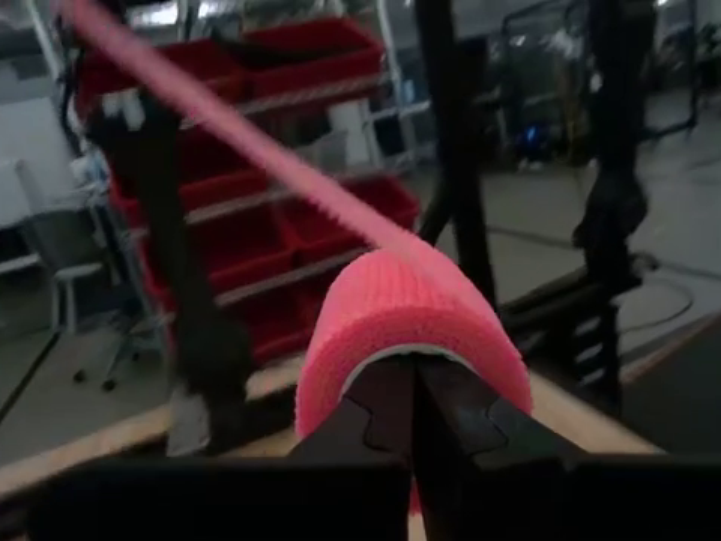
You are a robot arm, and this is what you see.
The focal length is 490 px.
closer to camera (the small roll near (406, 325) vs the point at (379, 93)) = small roll near (406, 325)
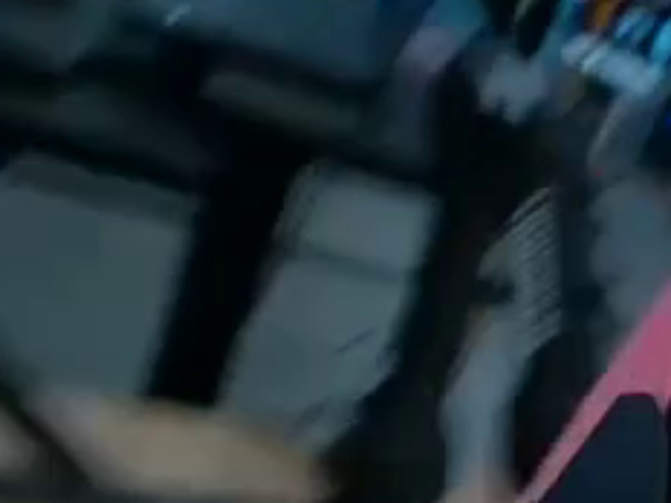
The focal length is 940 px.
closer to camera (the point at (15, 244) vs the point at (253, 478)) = point at (253, 478)
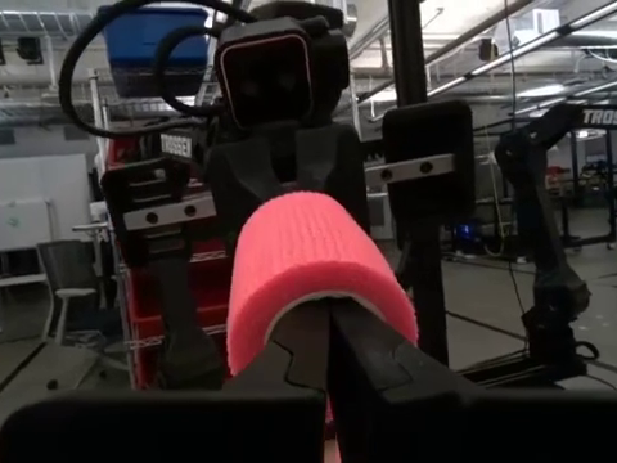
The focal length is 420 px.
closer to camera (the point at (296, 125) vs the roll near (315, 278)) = roll near (315, 278)
